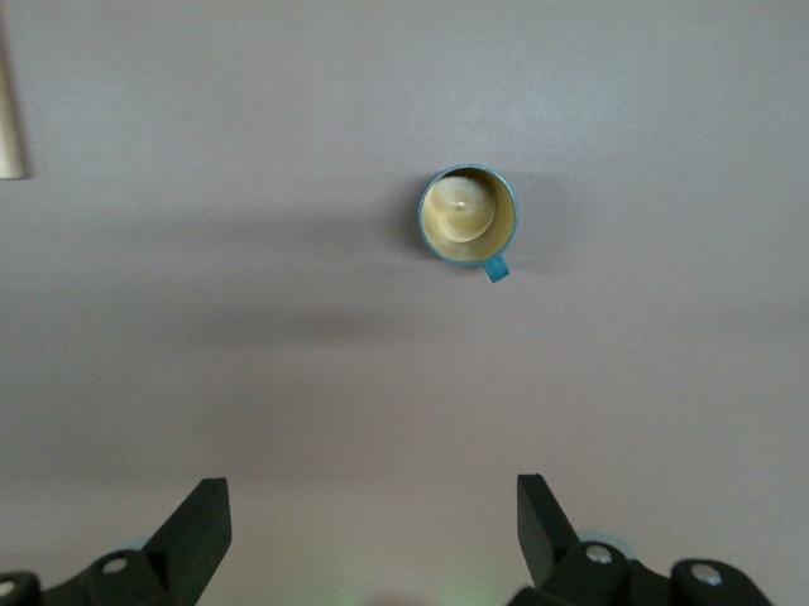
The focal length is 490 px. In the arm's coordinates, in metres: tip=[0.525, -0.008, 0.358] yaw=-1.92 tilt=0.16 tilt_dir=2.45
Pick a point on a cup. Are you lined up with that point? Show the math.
Cup: pixel (467, 213)
Spot straight below the gripper: (412, 268)
Gap right in the image ≈ 0.056 m
Gap up in the image ≈ 0.057 m
Image right, in the arm's axes = (cos(yaw), sin(yaw)) = (cos(-1.92), sin(-1.92)) = (-0.342, -0.940)
Image up, in the arm's axes = (-sin(yaw), cos(yaw)) = (0.940, -0.342)
Move = gap right × image right + gap up × image up = 0.056 × (-0.342, -0.940) + 0.057 × (0.940, -0.342) = (0.034, -0.072) m
New position = tip + move = (0.525, -0.008) + (0.034, -0.072) = (0.559, -0.080) m
Distance to move = √(0.034² + (-0.072)²) = 0.080 m
Lined up (within 0.02 m)? 0.080 ≥ 0.02, so no
